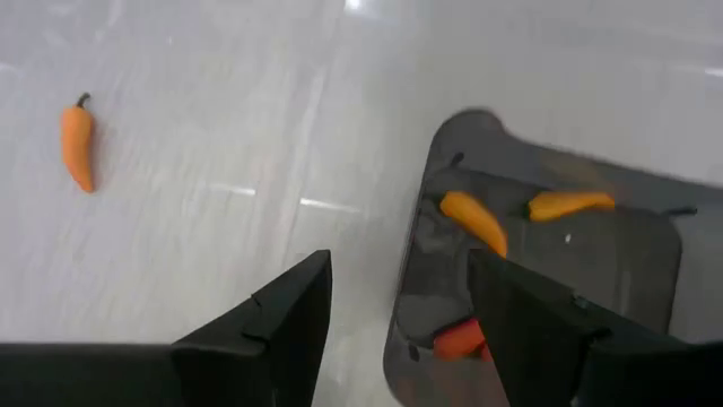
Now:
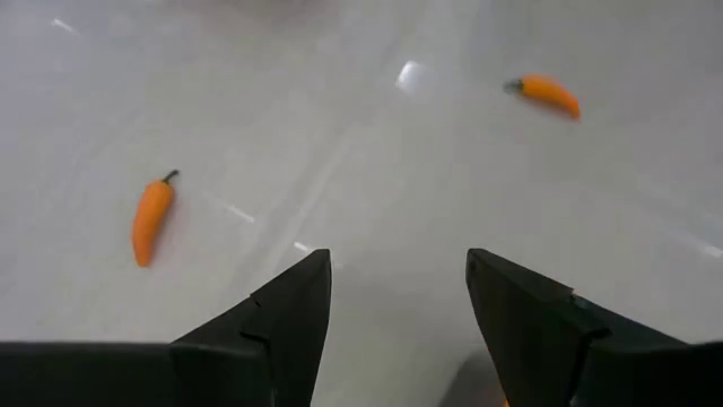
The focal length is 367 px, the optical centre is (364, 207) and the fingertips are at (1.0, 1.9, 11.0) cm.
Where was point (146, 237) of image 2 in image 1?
[81, 165]
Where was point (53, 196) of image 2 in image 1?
out of view
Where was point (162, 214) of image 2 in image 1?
[89, 141]
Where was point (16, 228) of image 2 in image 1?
out of view
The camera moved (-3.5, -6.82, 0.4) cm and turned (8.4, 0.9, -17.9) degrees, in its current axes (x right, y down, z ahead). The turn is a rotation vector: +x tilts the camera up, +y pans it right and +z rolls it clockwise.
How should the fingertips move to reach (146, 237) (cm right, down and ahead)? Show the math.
In image 1: (81, 165)
Lens distortion: small
Corrected for the turn = (81, 165) rotated by (-8.4, -0.9, 17.9) degrees = (97, 133)
Shift in y = 133 − 237 = -104 px
Pixels from centre = 133 − 207 = -74 px
Depth = (focal length × move down − pixels from centre × move ahead) / shift = (367 × (-6.82) − (-74) × 0.4) / (-104) = (-2502.94 − (-29.6)) / (-104) = -2473.34 / (-104) = 23.8 cm
Right of the camera ≈ -14.3 cm
Down from the camera ≈ 2.0 cm
Offset = (right, down, depth) − fingertips = (-14.3, 2.0, 23.8) − (1.0, 1.9, 11.0) = (-15.3, 0.1, 12.8) cm
Between the fingers? no
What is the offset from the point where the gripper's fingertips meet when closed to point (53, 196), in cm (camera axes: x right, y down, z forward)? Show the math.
In image 1: out of view, so can't triangulate
Depth ≈ 23.9 cm
Right of the camera ≈ -20.5 cm
Down from the camera ≈ -0.8 cm
Offset = (right, down, depth) − fingertips = (-20.5, -0.8, 23.9) − (1.0, 1.9, 11.0) = (-21.5, -2.7, 12.9) cm
Between the fingers? no
